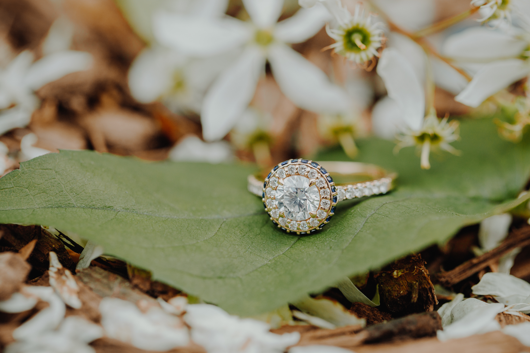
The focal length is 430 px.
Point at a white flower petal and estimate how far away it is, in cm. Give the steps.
Location: (199, 33)
Endpoints: (153, 29), (249, 38)
Size in pixels = √((249 - 153)² + (38 - 29)²) = 96 px
True size ≈ 1.9 cm
Depth = focal length × true size / size in pixels = 430 × 1.9 / 96 = 8.5 cm
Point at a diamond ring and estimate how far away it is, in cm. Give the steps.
Location: (314, 190)
Endpoints: (261, 200), (396, 175)
Size in pixels = √((396 - 261)² + (200 - 175)²) = 137 px
True size ≈ 2.0 cm
Depth = focal length × true size / size in pixels = 430 × 2.0 / 137 = 6.3 cm
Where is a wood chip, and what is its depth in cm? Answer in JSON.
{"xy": [406, 286], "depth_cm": 5.5}
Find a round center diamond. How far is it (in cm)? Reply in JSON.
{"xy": [297, 197], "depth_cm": 6.1}
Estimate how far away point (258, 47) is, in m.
0.088
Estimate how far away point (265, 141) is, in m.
0.104
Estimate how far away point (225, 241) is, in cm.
5.6
